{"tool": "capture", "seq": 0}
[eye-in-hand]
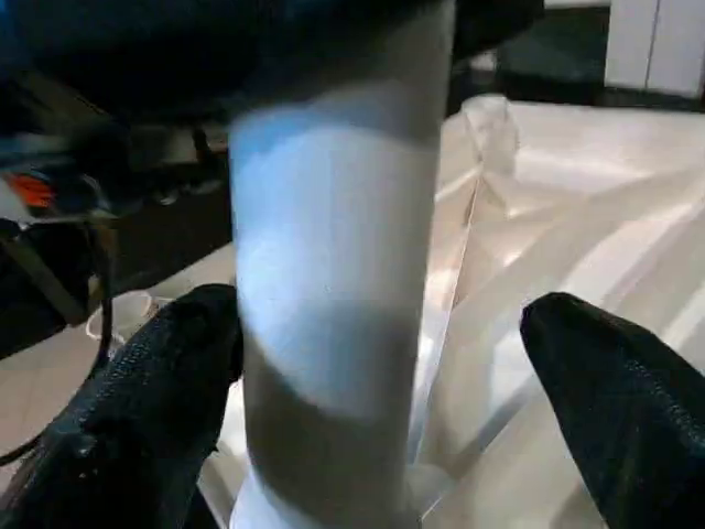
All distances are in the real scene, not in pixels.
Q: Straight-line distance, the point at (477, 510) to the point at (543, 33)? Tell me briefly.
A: roughly 88.9 cm
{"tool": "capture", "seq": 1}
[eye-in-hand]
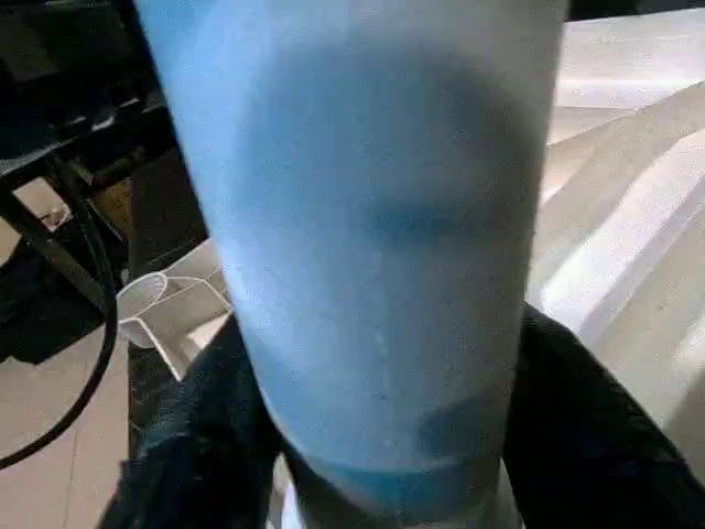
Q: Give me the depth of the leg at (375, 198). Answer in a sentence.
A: It's 4.5 cm away.
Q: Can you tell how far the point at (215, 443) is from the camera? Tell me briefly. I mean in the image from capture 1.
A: Estimated at 6.2 cm.
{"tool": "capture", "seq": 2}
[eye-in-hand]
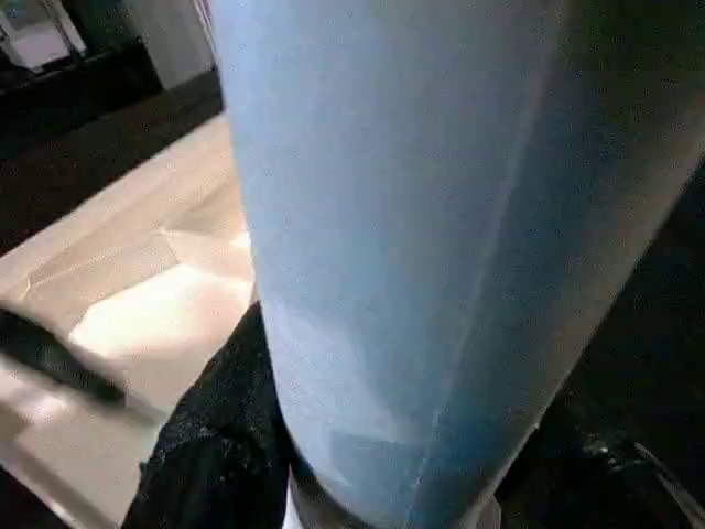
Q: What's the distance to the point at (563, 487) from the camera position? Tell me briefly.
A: About 7.3 cm.
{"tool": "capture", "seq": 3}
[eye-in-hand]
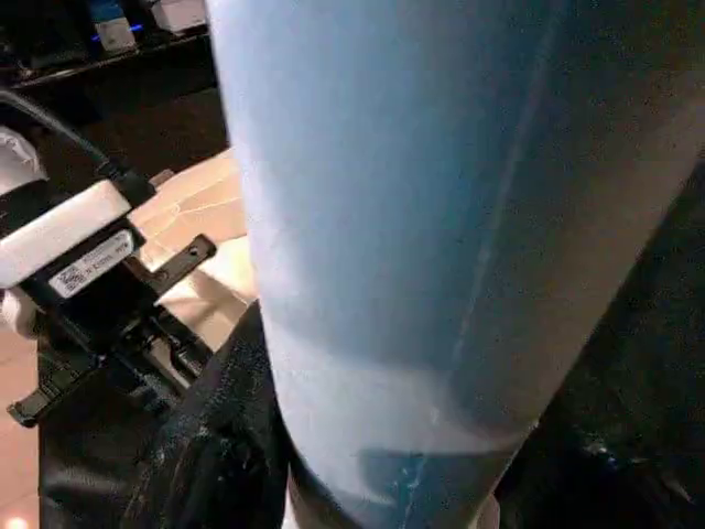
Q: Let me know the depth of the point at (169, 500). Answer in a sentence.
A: It's roughly 6.0 cm from the lens.
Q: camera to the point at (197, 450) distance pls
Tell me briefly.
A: 6.6 cm.
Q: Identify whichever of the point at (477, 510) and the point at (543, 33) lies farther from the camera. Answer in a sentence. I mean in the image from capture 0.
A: It's the point at (543, 33).
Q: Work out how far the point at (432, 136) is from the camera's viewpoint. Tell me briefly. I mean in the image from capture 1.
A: About 4.3 cm from the camera.
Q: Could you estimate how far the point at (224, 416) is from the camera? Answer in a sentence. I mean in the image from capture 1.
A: The depth is 6.6 cm.
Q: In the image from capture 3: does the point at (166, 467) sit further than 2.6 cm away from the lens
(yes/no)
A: Yes.
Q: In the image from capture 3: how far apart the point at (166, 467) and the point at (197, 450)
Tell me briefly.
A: Around 0.5 cm.
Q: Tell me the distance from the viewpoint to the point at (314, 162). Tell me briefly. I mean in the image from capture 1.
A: Roughly 4.4 cm.
